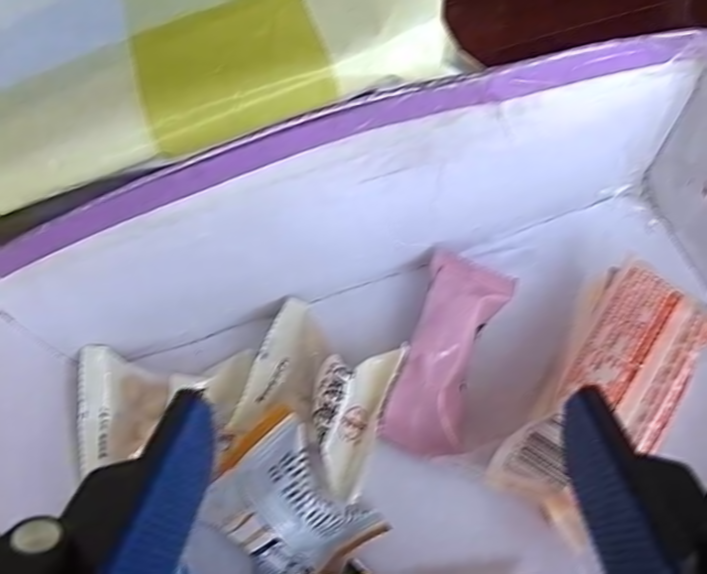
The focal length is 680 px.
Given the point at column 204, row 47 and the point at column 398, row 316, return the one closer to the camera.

the point at column 204, row 47

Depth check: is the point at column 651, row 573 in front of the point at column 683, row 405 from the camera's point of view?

yes

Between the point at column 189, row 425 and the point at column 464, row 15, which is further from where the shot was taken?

the point at column 464, row 15

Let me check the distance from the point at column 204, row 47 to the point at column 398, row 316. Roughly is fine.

about 151mm

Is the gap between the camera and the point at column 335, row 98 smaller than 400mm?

yes

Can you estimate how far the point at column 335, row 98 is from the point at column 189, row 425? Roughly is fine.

about 121mm

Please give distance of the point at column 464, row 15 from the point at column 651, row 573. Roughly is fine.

about 1012mm

